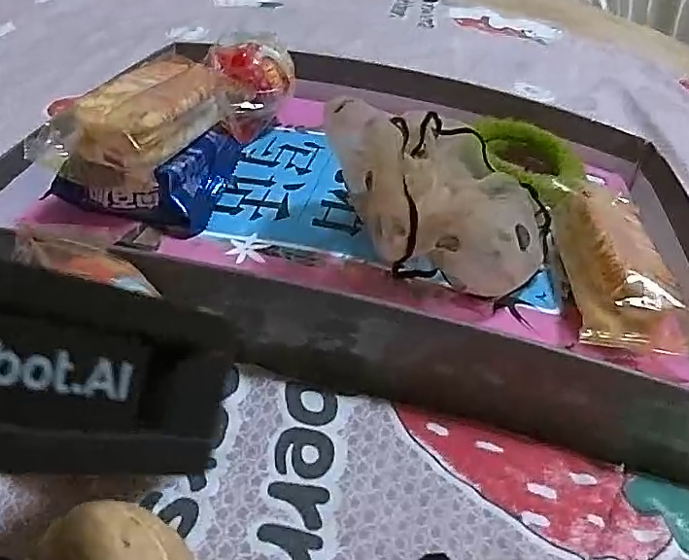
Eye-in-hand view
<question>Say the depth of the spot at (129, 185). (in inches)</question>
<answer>8.6 in</answer>
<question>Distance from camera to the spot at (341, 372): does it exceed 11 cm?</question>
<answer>Yes</answer>
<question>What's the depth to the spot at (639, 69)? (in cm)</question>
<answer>62.8 cm</answer>
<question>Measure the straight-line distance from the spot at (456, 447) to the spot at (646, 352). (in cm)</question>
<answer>9.3 cm</answer>
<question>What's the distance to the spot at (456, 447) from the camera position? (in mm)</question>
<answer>167 mm</answer>
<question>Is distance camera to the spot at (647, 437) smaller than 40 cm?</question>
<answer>Yes</answer>
